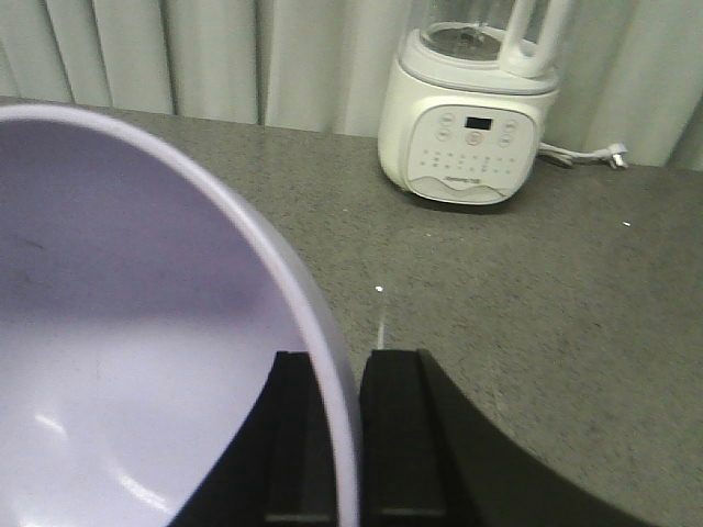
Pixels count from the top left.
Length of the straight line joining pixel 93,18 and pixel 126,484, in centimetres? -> 77.5 cm.
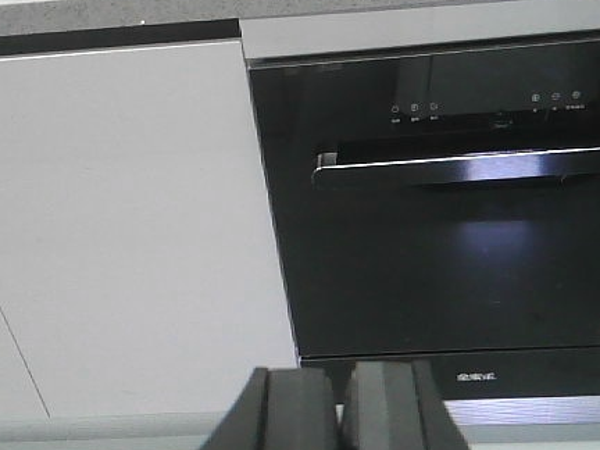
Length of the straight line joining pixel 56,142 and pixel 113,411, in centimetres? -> 51.1 cm.
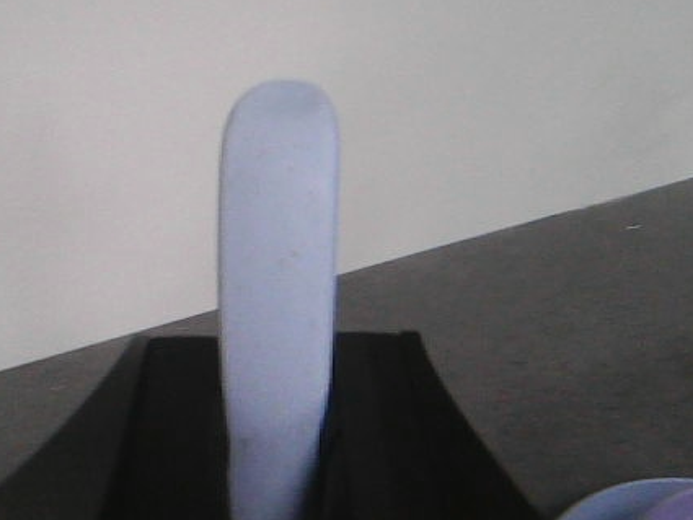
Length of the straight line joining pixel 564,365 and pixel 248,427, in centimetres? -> 57.6 cm.
